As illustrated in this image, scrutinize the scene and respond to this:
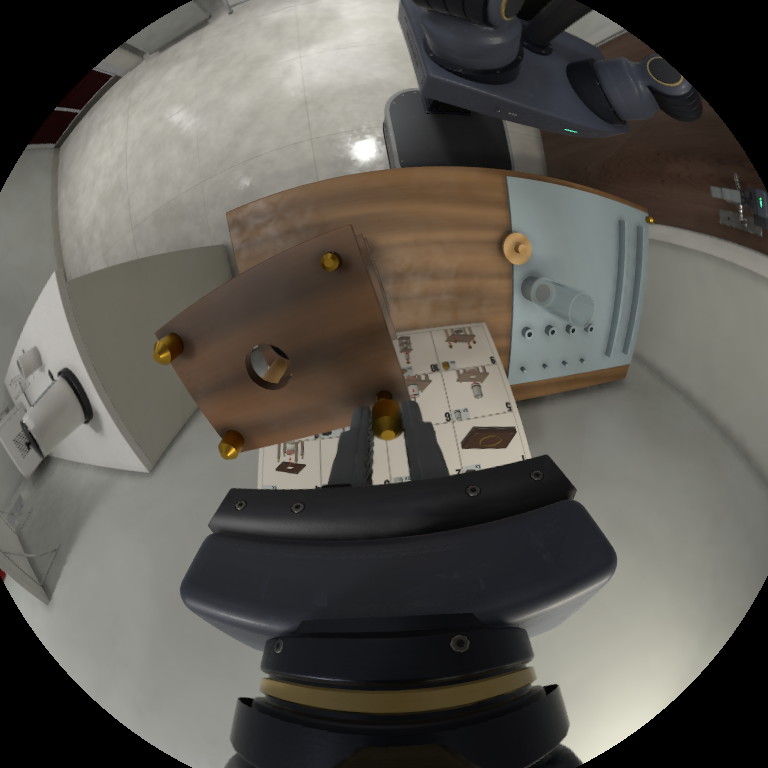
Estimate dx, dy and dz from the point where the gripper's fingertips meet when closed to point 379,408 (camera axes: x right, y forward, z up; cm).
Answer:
(-0.5, -0.8, 0.6)

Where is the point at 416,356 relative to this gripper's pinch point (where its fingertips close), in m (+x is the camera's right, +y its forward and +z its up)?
(0.053, 0.272, 0.068)

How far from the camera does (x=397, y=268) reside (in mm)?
409

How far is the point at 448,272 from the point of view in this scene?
1.356 feet

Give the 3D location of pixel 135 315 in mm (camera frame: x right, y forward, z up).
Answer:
(-748, 503, 206)

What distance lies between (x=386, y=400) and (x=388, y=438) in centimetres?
2.5

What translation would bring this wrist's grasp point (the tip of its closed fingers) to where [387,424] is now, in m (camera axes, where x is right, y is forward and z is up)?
(0.000, -0.018, -0.002)

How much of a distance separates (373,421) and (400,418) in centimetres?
1.6

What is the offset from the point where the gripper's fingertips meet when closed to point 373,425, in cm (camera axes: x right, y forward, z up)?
(-0.8, -1.4, -0.3)

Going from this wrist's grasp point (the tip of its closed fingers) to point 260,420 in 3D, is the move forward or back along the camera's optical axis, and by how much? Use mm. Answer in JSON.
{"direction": "forward", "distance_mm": 25}

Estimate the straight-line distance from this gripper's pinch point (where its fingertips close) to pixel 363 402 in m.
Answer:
0.026

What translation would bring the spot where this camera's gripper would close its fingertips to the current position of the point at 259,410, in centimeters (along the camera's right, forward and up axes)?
(-9.8, 2.0, 0.1)

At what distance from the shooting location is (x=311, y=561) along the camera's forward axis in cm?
4.9

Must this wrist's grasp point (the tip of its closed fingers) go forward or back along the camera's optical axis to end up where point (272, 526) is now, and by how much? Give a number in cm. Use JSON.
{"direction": "back", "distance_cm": 10.3}

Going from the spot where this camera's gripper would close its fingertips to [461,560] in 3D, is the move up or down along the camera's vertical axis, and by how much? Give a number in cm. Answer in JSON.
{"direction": "down", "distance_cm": 1.7}

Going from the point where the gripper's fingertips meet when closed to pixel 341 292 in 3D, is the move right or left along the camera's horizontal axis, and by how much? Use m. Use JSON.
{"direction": "left", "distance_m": 0.026}

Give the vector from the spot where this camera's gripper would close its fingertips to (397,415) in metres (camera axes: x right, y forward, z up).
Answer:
(0.006, -0.013, 0.003)

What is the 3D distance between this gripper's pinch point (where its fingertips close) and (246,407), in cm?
11.0

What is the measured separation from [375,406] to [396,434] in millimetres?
23

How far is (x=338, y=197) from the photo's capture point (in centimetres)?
34.1
